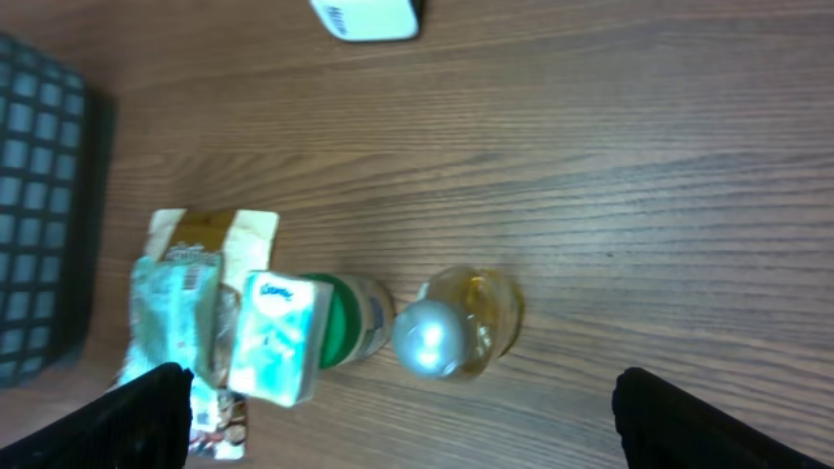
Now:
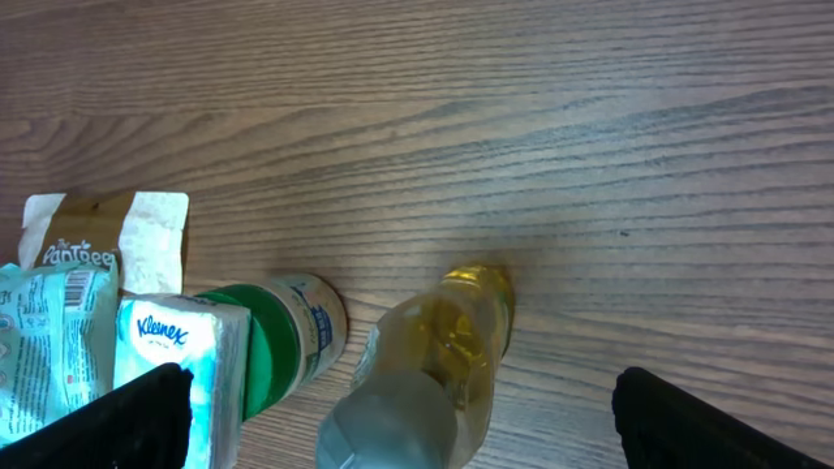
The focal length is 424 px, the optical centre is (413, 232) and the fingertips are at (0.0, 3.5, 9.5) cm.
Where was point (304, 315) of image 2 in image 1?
[365, 300]
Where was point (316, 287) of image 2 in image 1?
[372, 285]
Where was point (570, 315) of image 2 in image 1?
[566, 316]
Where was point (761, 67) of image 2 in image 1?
[709, 137]
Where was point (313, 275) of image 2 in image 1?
[370, 278]
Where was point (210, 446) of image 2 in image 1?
[300, 374]
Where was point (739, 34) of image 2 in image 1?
[693, 114]
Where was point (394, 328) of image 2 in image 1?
[438, 282]
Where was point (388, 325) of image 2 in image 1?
[432, 280]
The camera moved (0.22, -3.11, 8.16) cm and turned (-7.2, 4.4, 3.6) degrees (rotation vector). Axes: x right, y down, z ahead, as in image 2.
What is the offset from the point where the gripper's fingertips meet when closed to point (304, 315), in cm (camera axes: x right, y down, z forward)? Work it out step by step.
Match in image 1: (365, 300)
Lens distortion: small
With the camera's turn undone = (365, 300) rotated by (7.2, -4.4, -3.6) degrees = (335, 251)
Shift in y = 251 - 315 = -64 px
Pixels from centre = 251 - 232 = 19 px
Depth = (focal length × move down - pixels from centre × move ahead) / shift = (424 × (-3.11) - 19 × 8.16) / (-64) = (-1318.64 - 155.04) / (-64) = -1473.68 / (-64) = 23.0 cm
Right of the camera = (x - centre x) × depth / focal length = (304 - 413) × 23.0 / 424 = -5.9 cm
Down from the camera = (y - centre y) × depth / focal length = (315 - 232) × 23.0 / 424 = 4.5 cm
From the fingertips = (right, down, depth) - fingertips = (-5.9, 4.5, 23.0) - (0.0, 3.5, 9.5) = (-5.9, 1.0, 13.5) cm
Between the fingers? no
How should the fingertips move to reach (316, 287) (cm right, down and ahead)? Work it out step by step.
Match in image 1: (372, 285)
Lens distortion: small
With the camera's turn undone = (372, 285) rotated by (7.2, -4.4, -3.6) degrees = (341, 235)
Shift in y = 235 - 287 = -52 px
Pixels from centre = 235 - 232 = 3 px
Depth = (focal length × move down - pixels from centre × move ahead) / shift = (424 × (-3.11) - 3 × 8.16) / (-52) = (-1318.64 - 24.48) / (-52) = -1343.12 / (-52) = 25.8 cm
Right of the camera = (x - centre x) × depth / focal length = (316 - 413) × 25.8 / 424 = -5.9 cm
Down from the camera = (y - centre y) × depth / focal length = (287 - 232) × 25.8 / 424 = 3.3 cm
From the fingertips = (right, down, depth) - fingertips = (-5.9, 3.3, 25.8) - (0.0, 3.5, 9.5) = (-5.9, -0.2, 16.3) cm
Between the fingers? no
